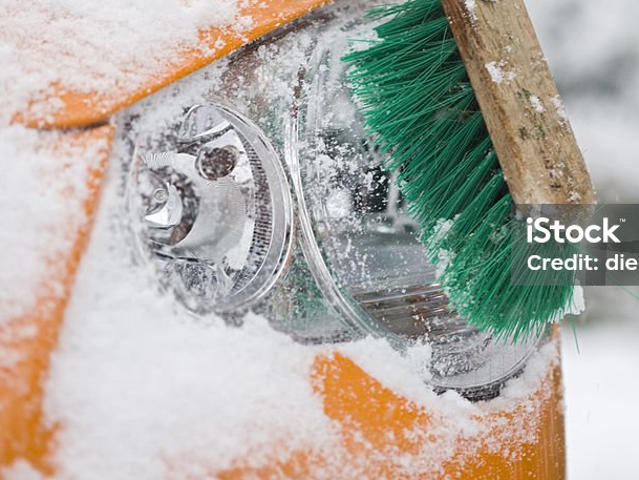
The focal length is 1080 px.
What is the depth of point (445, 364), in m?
0.47
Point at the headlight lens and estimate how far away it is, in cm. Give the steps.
Pixel: (328, 221)
Opposite edges: (177, 85), (477, 395)
Apparent size = sqrt((477 - 177)^2 + (395 - 85)^2) = 431 px
True size ≈ 18.3 cm
Depth = focal length * true size / apparent size = 1080 * 18.3 / 431 = 45.9 cm
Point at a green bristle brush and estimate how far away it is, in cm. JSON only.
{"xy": [469, 131], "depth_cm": 49.9}
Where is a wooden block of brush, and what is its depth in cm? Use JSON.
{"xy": [522, 84], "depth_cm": 47.5}
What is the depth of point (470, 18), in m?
0.48
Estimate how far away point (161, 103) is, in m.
0.43
